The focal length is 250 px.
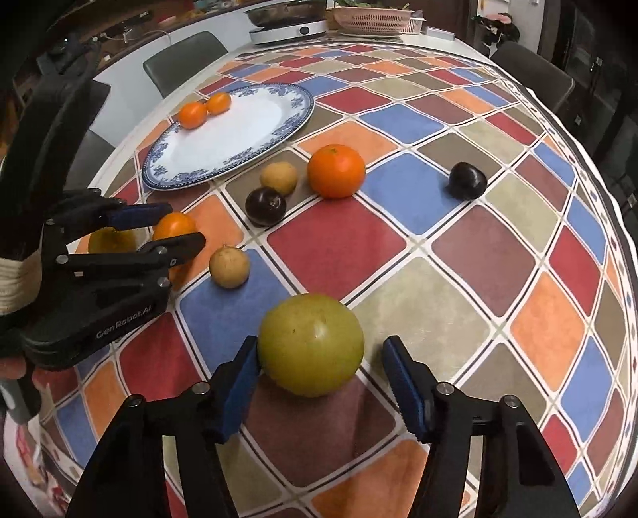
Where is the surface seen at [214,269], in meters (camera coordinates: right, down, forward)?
(-0.063, -0.003, 0.133)

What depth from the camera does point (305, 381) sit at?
0.089m

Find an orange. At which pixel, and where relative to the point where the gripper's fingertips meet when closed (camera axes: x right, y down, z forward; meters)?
(175, 229), offset (-0.103, -0.068, 0.017)

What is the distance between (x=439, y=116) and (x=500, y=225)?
0.157m

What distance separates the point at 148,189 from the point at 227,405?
0.259 metres

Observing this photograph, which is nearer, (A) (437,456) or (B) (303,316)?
(A) (437,456)

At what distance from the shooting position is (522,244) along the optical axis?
0.139 meters

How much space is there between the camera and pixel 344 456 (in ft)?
0.331

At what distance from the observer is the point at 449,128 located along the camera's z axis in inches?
7.93

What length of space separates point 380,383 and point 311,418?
0.040 m

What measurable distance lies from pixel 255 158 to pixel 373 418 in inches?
7.97

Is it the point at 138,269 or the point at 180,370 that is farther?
the point at 180,370

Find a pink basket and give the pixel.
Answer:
(373, 17)

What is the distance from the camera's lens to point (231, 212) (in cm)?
17.6

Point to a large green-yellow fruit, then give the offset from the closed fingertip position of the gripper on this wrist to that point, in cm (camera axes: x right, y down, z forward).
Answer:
[311, 344], offset (-0.5, -1.1, -4.1)

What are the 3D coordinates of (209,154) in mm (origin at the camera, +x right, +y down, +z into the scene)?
(-118, -126, 215)

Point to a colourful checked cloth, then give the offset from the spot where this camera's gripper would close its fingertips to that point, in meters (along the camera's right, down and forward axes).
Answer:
(458, 247), offset (0.087, -0.054, 0.014)

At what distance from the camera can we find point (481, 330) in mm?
120

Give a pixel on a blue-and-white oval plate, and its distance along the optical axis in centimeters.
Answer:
(239, 137), 22.0 centimeters

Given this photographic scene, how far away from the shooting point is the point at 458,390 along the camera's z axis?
7.0cm

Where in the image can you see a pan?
(287, 12)

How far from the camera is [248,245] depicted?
0.161 metres

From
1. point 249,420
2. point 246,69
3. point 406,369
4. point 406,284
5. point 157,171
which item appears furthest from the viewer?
point 246,69
